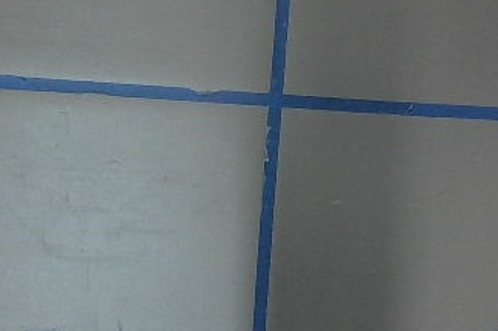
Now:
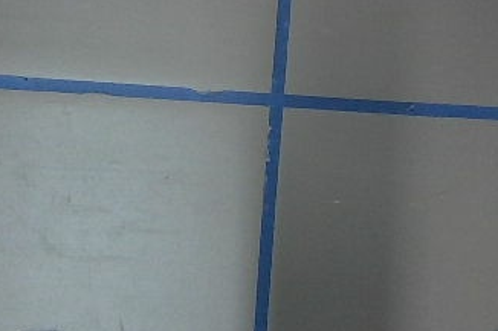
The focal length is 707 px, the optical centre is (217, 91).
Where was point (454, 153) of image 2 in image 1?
[453, 153]
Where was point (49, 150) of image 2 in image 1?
[47, 150]
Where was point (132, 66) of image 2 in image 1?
[130, 66]
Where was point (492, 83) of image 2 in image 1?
[491, 83]
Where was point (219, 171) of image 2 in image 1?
[217, 171]
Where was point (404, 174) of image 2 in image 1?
[402, 175]
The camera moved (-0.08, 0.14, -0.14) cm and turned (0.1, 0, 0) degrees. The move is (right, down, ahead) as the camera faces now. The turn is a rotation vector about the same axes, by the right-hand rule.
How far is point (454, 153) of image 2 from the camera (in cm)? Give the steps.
Same point in image 1: (453, 153)
Lens distortion: small
Without the rotation = (453, 153) rotated by (-0.1, 0, 0) degrees = (453, 154)
Shift in x = 453 - 454 = -1 px, too small to triangulate
Depth by eye ≈ 53.6 cm
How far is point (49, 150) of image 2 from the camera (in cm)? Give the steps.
Same point in image 1: (47, 150)
Lens distortion: small
Without the rotation = (47, 150) rotated by (-0.1, 0, 0) degrees = (47, 151)
Shift in x = 47 - 49 = -2 px, too small to triangulate
Depth by eye ≈ 53.7 cm
